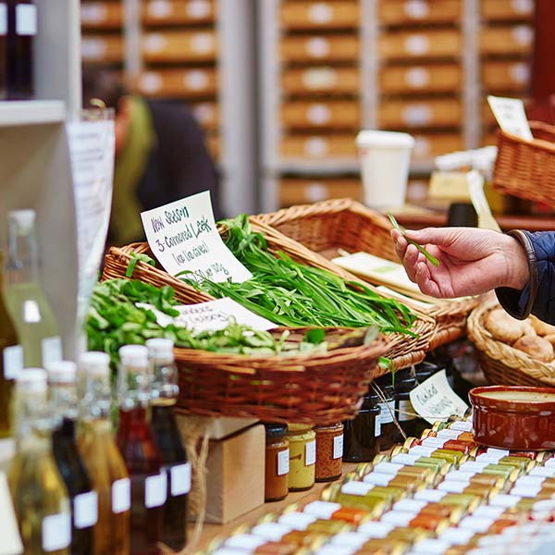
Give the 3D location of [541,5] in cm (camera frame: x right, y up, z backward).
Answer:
(158, 162, -992)

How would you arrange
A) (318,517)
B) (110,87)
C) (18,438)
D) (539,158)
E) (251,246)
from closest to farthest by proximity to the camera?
(18,438) < (318,517) < (251,246) < (539,158) < (110,87)

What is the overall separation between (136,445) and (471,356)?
2103 mm

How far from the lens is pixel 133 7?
11.8 meters

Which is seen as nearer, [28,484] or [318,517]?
[28,484]

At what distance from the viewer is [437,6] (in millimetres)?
11173

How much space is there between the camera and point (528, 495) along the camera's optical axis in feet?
8.79

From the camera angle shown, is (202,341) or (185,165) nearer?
(202,341)

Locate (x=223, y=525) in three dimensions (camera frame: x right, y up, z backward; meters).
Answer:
(-0.08, -0.39, -2.58)

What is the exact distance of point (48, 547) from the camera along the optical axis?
2.03 m

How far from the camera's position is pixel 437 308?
3.79 m

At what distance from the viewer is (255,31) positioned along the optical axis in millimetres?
12352

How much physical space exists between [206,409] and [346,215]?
193 centimetres

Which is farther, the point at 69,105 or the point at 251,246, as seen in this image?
the point at 251,246

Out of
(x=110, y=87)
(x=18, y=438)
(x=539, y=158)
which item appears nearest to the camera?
(x=18, y=438)

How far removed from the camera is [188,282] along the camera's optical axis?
3.16 meters

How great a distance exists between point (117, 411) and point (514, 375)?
148 centimetres

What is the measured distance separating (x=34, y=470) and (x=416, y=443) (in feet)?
4.07

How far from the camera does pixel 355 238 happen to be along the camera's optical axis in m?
4.40

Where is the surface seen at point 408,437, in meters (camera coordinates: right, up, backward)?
(0.27, -0.32, -3.38)

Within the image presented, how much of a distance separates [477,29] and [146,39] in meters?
2.40

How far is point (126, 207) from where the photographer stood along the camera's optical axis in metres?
8.31

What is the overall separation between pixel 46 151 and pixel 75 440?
43cm
